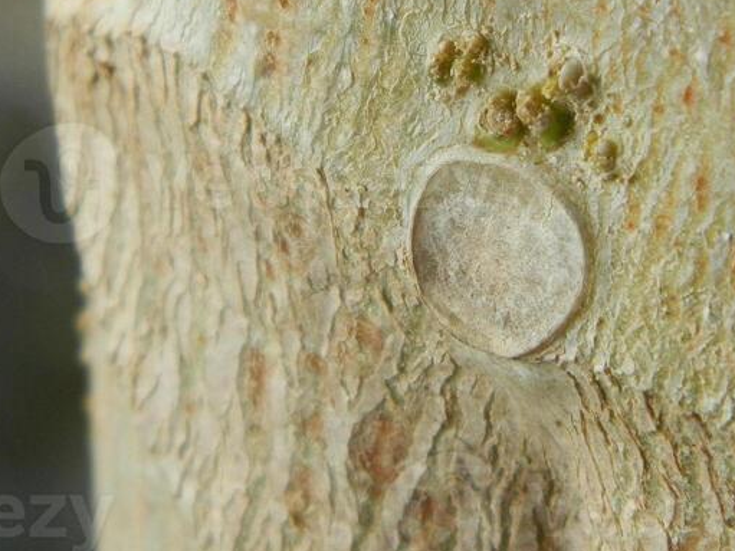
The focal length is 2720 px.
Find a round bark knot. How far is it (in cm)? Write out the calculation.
Position in the image: (498, 252)
Edge pixels: (449, 154), (544, 345)
Size in the image = sqrt((544 - 449)**2 + (345 - 154)**2) = 213 px
Actual size ~ 1.0 cm
Distance = focal length * actual size / size in the image = 2720 * 1.0 / 213 = 12.8 cm
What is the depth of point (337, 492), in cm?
14.1
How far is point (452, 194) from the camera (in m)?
0.127
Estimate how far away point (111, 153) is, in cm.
14.8
